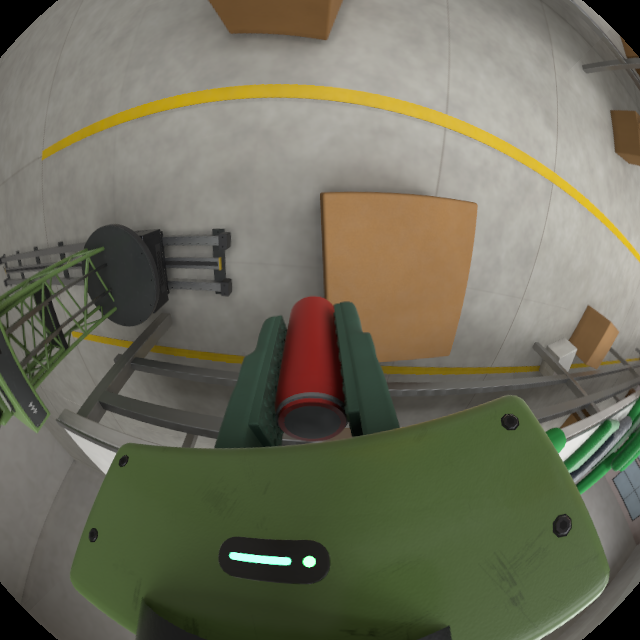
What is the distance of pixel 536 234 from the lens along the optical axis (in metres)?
1.00

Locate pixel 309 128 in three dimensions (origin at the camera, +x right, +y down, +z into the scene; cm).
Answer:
(-4.3, -78.3, 81.0)

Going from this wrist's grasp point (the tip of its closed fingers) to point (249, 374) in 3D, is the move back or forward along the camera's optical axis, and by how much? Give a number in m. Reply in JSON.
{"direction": "back", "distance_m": 0.056}

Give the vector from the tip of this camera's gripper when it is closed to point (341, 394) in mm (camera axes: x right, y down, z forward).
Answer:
(12, 29, -64)

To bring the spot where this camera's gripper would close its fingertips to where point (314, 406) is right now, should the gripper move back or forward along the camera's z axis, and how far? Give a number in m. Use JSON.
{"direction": "back", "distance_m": 0.069}

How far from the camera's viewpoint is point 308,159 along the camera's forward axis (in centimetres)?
88.0

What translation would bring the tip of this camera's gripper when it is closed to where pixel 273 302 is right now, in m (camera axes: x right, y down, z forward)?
(-0.223, -0.082, 1.056)

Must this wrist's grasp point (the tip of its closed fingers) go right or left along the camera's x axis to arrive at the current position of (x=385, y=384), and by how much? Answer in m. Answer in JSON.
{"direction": "right", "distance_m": 0.024}

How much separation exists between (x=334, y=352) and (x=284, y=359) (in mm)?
21

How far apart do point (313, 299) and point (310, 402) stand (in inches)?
2.82

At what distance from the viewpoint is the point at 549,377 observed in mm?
1024

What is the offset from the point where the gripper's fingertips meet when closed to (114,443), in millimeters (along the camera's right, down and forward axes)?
(-605, 369, 350)

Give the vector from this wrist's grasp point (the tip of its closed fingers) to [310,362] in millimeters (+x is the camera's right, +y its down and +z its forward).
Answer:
(1, 19, -56)

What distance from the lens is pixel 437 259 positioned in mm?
717

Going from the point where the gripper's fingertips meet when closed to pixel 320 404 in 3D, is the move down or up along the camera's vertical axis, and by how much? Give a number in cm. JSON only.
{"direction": "down", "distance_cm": 3.0}

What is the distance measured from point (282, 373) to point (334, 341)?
2.8 centimetres

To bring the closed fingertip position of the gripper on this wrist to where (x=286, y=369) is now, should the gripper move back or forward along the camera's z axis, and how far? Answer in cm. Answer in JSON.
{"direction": "back", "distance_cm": 5.4}

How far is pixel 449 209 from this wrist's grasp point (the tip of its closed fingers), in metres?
0.71

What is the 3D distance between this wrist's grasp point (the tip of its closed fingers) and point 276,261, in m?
1.01

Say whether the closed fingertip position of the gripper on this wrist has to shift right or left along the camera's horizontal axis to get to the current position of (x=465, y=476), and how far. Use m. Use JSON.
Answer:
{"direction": "right", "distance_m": 0.029}
